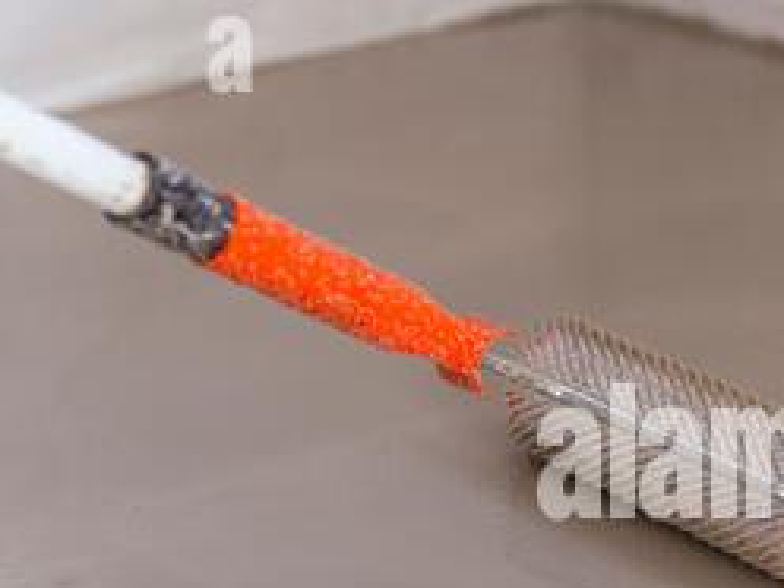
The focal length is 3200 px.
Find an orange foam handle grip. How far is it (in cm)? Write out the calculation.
Position in the image: (349, 292)
Endpoints: (229, 235), (482, 358)
Size in pixels = √((482 − 229)² + (358 − 235)²) = 281 px
True size ≈ 12.1 cm
Distance from the camera = focal length × true size ÷ size in pixels = 3200 × 12.1 ÷ 281 = 137.8 cm
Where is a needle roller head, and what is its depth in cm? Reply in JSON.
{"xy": [716, 456], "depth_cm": 144.5}
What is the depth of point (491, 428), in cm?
159.7
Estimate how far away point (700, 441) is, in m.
1.450
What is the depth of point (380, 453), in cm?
157.3
